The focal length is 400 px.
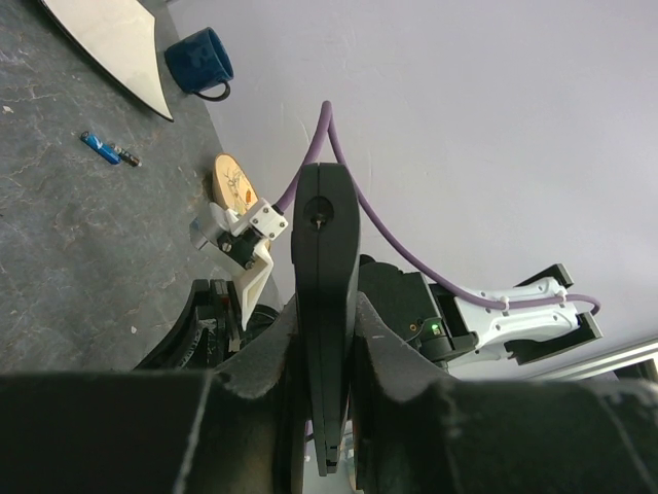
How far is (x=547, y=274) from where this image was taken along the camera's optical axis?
18.77 inches

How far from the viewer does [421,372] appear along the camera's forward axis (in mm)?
79

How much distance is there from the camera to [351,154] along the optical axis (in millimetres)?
829

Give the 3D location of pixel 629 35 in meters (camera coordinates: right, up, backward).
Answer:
(0.563, 0.407, -0.765)

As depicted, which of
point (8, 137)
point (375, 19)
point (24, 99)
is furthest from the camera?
point (375, 19)

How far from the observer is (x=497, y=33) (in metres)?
0.780

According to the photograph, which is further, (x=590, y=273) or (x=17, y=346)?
(x=590, y=273)

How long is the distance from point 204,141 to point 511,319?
578mm

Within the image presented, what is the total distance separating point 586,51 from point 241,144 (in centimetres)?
70.5

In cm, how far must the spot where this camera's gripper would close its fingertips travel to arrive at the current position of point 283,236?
70.6

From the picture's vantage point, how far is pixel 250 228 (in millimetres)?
245

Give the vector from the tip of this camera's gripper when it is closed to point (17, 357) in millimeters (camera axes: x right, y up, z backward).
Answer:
(-197, -49, -101)

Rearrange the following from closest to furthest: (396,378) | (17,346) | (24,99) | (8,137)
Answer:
(396,378), (17,346), (8,137), (24,99)

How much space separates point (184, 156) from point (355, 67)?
1.320ft

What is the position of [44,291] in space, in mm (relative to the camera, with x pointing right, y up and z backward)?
(-208, -31, -286)

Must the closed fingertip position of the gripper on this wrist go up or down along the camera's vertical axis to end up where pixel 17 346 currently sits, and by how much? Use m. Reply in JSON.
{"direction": "down", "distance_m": 0.043}

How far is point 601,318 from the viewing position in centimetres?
84.1

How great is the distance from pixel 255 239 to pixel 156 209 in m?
0.282

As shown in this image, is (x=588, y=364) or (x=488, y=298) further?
(x=588, y=364)

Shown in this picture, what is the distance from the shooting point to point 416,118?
0.812 m

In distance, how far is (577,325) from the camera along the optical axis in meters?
0.436

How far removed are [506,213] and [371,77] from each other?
0.389 meters

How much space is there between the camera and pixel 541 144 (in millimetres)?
802

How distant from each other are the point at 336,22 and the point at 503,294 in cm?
65.4

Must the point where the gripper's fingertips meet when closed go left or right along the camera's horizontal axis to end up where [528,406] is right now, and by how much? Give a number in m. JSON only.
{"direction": "right", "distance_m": 0.018}

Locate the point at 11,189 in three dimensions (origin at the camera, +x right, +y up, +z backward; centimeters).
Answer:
(-23.5, 4.2, -29.0)

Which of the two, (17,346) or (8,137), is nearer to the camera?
(17,346)
